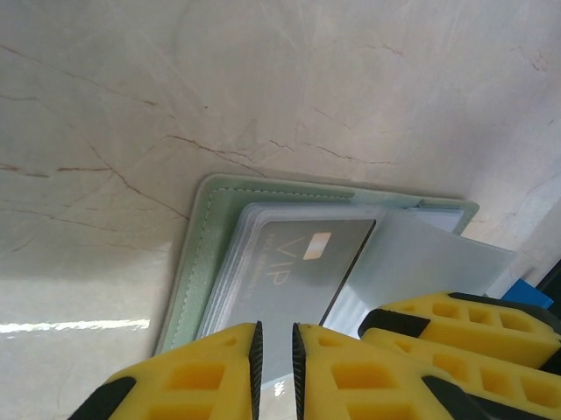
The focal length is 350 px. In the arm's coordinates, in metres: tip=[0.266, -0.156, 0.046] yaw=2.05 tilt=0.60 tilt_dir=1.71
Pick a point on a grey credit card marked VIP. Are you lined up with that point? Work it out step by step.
Grey credit card marked VIP: at (298, 271)
Where the gripper would land if it went straight down: (238, 286)
Error right in the picture: about 0.023 m
Error up in the picture: about -0.006 m, ignoring height (the point only appears above the landing spot because of the viewpoint)
Picture right, in the arm's axes = (cos(yaw), sin(yaw)) = (cos(2.05), sin(2.05)) = (-0.461, 0.887)
Picture up, in the arm's axes = (-sin(yaw), cos(yaw)) = (-0.887, -0.461)
Move = error right * picture right + error up * picture up = 0.023 * (-0.461, 0.887) + (-0.006) * (-0.887, -0.461) = (-0.005, 0.023) m
Target = tip + move = (0.266, -0.156) + (-0.005, 0.023) = (0.261, -0.133) m
Length of the move = sqrt((-0.005)^2 + 0.023^2) = 0.024 m
Lined up (within 0.02 m)? 0.024 >= 0.02, so no
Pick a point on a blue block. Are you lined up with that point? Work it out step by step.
Blue block: at (527, 293)
Where the gripper would land if it went straight down: (238, 286)
Error right in the picture: about 0.318 m
Error up in the picture: about -0.200 m
Picture right, in the arm's axes = (cos(yaw), sin(yaw)) = (cos(2.05), sin(2.05)) = (-0.461, 0.887)
Picture up, in the arm's axes = (-sin(yaw), cos(yaw)) = (-0.887, -0.461)
Move = error right * picture right + error up * picture up = 0.318 * (-0.461, 0.887) + (-0.200) * (-0.887, -0.461) = (0.031, 0.374) m
Target = tip + move = (0.266, -0.156) + (0.031, 0.374) = (0.297, 0.218) m
Length of the move = sqrt(0.031^2 + 0.374^2) = 0.375 m
Lined up (within 0.02 m)? 0.375 >= 0.02, so no
